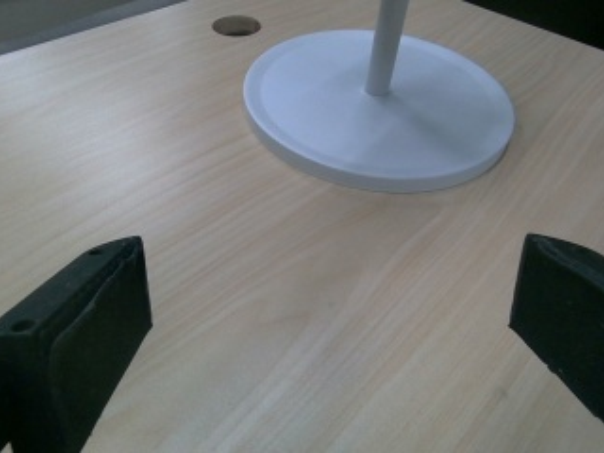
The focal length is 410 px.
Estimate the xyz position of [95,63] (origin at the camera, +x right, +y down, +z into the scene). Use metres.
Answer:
(-0.178, -0.141, 0.344)

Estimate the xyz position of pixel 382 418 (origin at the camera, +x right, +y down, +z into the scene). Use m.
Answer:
(0.034, 0.080, 0.172)

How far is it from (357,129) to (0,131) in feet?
0.825

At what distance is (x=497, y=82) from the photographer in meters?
0.336

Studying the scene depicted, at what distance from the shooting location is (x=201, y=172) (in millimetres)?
263

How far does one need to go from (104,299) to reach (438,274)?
18.5 centimetres

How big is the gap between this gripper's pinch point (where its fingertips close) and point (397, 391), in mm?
100

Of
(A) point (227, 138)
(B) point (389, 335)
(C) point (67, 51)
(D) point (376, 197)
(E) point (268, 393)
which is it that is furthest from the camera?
(C) point (67, 51)

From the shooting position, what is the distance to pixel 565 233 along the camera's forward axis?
247 mm

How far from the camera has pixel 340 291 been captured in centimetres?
21.1

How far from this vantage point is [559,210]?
0.259m

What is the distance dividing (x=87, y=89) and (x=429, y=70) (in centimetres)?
27.9

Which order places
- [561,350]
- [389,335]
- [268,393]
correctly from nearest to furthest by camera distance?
[561,350], [268,393], [389,335]

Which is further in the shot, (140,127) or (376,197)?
(140,127)

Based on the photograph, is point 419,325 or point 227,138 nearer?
point 419,325

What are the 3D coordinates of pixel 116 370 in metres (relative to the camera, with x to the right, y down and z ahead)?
(-0.036, 0.028, 0.077)

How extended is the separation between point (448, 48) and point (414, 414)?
0.345m

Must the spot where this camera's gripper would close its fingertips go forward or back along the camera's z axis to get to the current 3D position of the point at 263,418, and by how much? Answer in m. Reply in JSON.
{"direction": "forward", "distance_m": 0.056}

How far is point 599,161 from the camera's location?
294 millimetres

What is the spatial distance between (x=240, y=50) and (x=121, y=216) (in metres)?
0.213

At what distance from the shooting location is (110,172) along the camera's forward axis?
25.8cm

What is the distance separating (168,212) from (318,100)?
141 millimetres

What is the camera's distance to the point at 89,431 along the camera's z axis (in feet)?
0.223

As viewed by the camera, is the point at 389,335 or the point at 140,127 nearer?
the point at 389,335

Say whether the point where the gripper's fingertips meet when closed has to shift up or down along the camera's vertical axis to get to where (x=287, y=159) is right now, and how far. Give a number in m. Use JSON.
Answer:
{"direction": "up", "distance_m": 0.051}

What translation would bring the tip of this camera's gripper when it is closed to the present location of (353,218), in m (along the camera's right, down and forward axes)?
(0.024, -0.012, 0.132)

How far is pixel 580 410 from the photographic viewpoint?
17.9cm
